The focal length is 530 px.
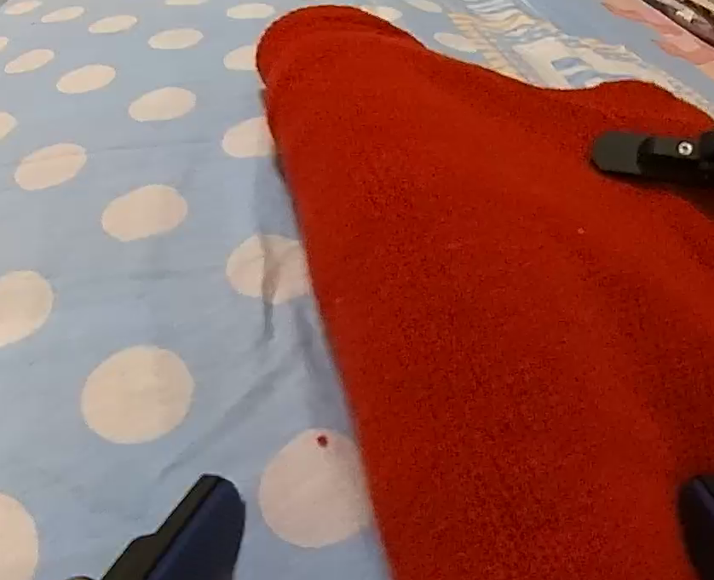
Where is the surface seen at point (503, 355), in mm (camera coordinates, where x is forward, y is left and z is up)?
(101, -29, -13)

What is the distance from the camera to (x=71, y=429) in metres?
0.115

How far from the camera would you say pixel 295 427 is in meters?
0.128

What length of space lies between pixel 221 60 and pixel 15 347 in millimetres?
184

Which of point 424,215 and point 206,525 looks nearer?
point 206,525

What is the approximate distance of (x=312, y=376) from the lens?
13.8 cm

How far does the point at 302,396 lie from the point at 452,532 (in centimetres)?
5.9

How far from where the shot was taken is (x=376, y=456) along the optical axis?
0.343ft

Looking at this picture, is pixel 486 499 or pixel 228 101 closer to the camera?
pixel 486 499

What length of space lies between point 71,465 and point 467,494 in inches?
3.68

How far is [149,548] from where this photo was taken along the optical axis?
0.081 m

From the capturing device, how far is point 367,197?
0.133 m

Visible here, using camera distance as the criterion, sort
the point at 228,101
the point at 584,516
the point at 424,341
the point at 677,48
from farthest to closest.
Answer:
1. the point at 677,48
2. the point at 228,101
3. the point at 424,341
4. the point at 584,516

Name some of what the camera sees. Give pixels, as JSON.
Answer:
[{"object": "red knitted garment", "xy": [556, 304]}]

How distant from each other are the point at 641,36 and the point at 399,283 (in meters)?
0.612

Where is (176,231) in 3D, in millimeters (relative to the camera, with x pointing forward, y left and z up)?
(161, 59, 19)

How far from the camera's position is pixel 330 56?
18.1cm

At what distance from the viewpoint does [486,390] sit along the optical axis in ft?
0.318
